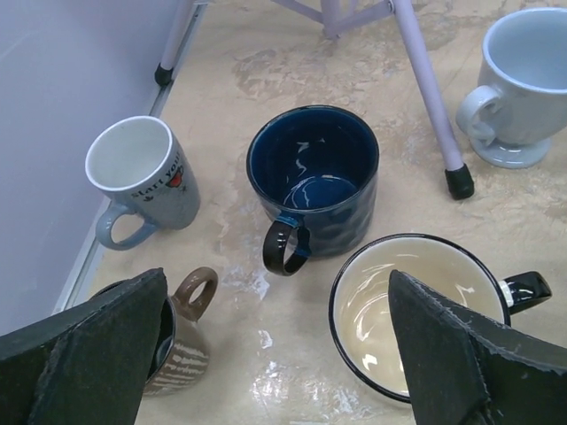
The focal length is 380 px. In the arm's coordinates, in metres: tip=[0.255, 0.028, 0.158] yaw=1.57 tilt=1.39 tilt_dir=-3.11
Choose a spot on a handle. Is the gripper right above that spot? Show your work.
Handle: pixel (204, 274)
Where the gripper would land: (319, 354)
Offset right in the picture ≈ -0.063 m
Offset up in the picture ≈ 0.035 m
Picture right, in the arm's axes = (cos(yaw), sin(yaw)) = (cos(1.57), sin(1.57)) = (0.001, 1.000)
Picture up, in the arm's axes = (-sin(yaw), cos(yaw)) = (-1.000, 0.001)
Move = offset right × picture right + offset up × picture up = -0.063 × (0.001, 1.000) + 0.035 × (-1.000, 0.001) = (-0.035, -0.063) m
Goal = tip + move = (0.255, 0.028) + (-0.035, -0.063) = (0.220, -0.035) m
Distance to move = √((-0.035)² + (-0.063)²) = 0.072 m
Lined up (within 0.02 m)? 0.072 ≥ 0.02, so no
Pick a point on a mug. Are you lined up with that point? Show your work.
Mug: pixel (118, 168)
Where the gripper would land: (319, 354)
Offset right in the picture ≈ -0.146 m
Offset up in the picture ≈ 0.128 m
Picture right, in the arm's axes = (cos(yaw), sin(yaw)) = (cos(1.57), sin(1.57)) = (0.001, 1.000)
Picture up, in the arm's axes = (-sin(yaw), cos(yaw)) = (-1.000, 0.001)
Move = offset right × picture right + offset up × picture up = -0.146 × (0.001, 1.000) + 0.128 × (-1.000, 0.001) = (-0.128, -0.146) m
Goal = tip + move = (0.255, 0.028) + (-0.128, -0.146) = (0.127, -0.118) m
Distance to move = √((-0.128)² + (-0.146)²) = 0.194 m
Lined up (within 0.02 m)? 0.194 ≥ 0.02, so no
